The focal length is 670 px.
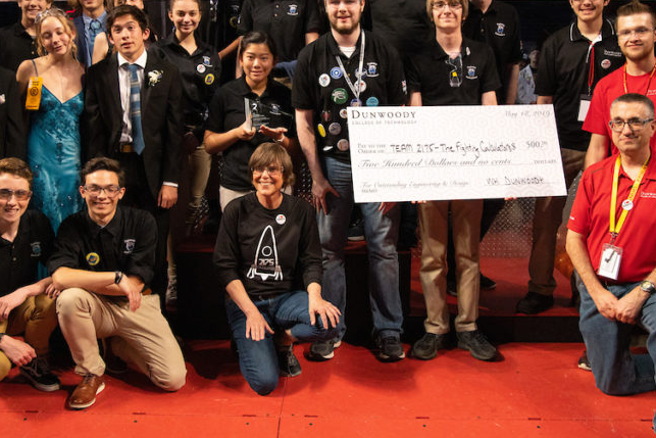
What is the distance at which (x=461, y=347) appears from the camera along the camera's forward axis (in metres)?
4.44

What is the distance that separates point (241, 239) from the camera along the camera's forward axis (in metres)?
3.90

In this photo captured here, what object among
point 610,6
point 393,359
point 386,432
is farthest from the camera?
point 610,6

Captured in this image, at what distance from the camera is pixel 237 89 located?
4.16 m

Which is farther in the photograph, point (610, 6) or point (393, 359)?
point (610, 6)

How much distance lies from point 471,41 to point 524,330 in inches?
77.8

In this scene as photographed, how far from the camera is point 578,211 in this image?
3.58m

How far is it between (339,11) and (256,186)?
1.11 m

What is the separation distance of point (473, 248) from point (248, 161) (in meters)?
1.51

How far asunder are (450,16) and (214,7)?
1.88m

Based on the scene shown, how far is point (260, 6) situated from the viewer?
14.8 ft

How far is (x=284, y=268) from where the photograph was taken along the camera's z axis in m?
3.94

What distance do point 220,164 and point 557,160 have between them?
212 cm

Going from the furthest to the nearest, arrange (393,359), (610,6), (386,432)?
(610,6)
(393,359)
(386,432)

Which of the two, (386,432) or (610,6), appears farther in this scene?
(610,6)

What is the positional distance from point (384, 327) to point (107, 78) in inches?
89.4

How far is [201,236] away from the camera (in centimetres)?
484

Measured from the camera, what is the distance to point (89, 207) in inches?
147

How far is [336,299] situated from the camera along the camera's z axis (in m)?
4.11

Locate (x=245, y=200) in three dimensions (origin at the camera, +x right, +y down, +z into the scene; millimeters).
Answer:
(-488, -111, 3917)

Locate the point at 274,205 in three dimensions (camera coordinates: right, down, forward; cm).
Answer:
(-31, -8, 388)

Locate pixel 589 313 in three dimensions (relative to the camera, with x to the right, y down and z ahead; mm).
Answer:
(1369, 494, 3558)

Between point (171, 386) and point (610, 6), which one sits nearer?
point (171, 386)
